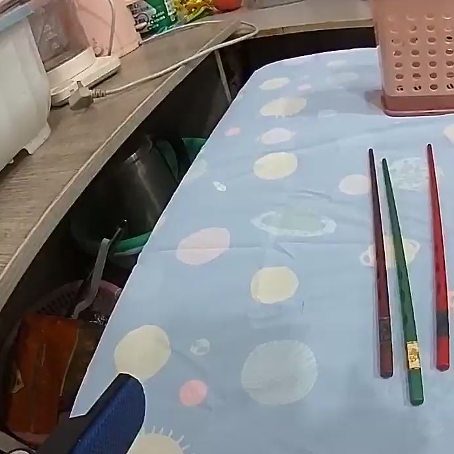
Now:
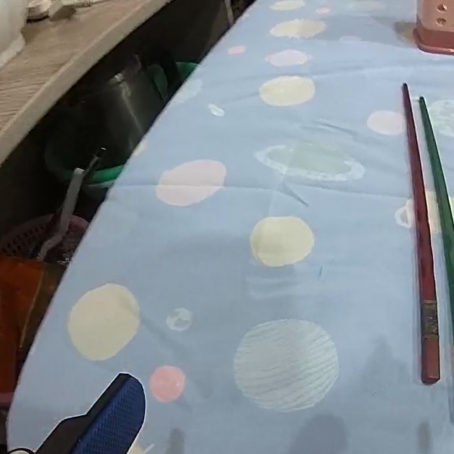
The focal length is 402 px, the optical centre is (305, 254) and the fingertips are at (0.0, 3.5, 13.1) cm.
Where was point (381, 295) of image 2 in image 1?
[349, 318]
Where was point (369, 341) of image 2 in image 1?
[341, 351]
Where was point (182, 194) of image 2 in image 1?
[197, 256]
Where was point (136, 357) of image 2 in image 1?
[168, 376]
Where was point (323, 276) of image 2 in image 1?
[305, 308]
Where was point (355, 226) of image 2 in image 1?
[329, 269]
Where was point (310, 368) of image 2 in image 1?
[296, 373]
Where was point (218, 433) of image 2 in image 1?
[231, 424]
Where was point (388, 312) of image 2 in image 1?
[355, 330]
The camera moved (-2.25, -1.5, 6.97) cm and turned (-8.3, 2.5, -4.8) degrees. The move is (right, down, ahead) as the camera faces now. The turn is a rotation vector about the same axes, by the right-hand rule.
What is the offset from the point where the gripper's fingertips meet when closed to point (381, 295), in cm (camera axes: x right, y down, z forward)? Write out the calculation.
Same point in image 1: (349, 318)
Lens distortion: small
Corrected for the turn = (349, 318) rotated by (8.3, -2.5, 4.8) degrees = (328, 262)
Shift in x = 328 - 381 = -53 px
Pixels from centre = 328 - 305 = 23 px
Depth = (focal length * move right - pixels from centre * move ahead) / shift = (402 * (-2.25) - 23 * 6.97) / (-53) = (-904.5 - 160.31) / (-53) = -1064.81 / (-53) = 20.1 cm
Right of the camera = (x - centre x) * depth / focal length = (381 - 305) * 20.1 / 402 = 3.8 cm
Down from the camera = (y - centre y) * depth / focal length = (295 - 254) * 20.1 / 402 = 2.1 cm
Offset = (right, down, depth) - fingertips = (3.8, 2.1, 20.1) - (0.0, 3.5, 13.1) = (3.8, -1.4, 7.0) cm
Between the fingers? no
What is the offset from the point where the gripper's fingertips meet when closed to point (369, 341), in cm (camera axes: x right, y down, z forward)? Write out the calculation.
Same point in image 1: (341, 351)
Lens distortion: small
Corrected for the turn = (341, 351) rotated by (8.3, -2.5, 4.8) degrees = (317, 293)
Shift in x = 317 - 369 = -52 px
Pixels from centre = 317 - 305 = 12 px
Depth = (focal length * move right - pixels from centre * move ahead) / shift = (402 * (-2.25) - 12 * 6.97) / (-52) = (-904.5 - 83.64) / (-52) = -988.14 / (-52) = 19.0 cm
Right of the camera = (x - centre x) * depth / focal length = (369 - 305) * 19.0 / 402 = 3.0 cm
Down from the camera = (y - centre y) * depth / focal length = (341 - 254) * 19.0 / 402 = 4.1 cm
Offset = (right, down, depth) - fingertips = (3.0, 4.1, 19.0) - (0.0, 3.5, 13.1) = (3.0, 0.6, 5.9) cm
Between the fingers? no
